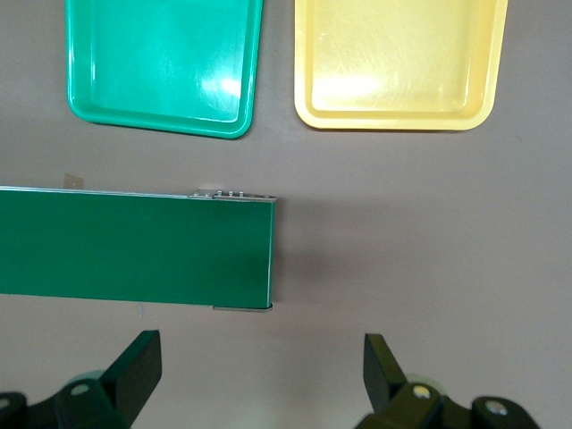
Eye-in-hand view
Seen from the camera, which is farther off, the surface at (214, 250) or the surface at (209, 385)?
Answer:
The surface at (209, 385) sits farther back.
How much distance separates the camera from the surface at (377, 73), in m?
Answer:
That's 0.474 meters.
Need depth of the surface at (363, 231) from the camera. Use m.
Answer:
Roughly 0.522 meters from the viewpoint.
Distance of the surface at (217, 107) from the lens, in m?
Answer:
It's about 0.488 meters away.
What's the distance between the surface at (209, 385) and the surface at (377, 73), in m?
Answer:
approx 0.560 meters
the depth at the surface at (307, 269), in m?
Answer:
0.537 meters from the camera.
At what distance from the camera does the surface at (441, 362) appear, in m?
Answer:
The surface at (441, 362) sits about 0.567 meters away.
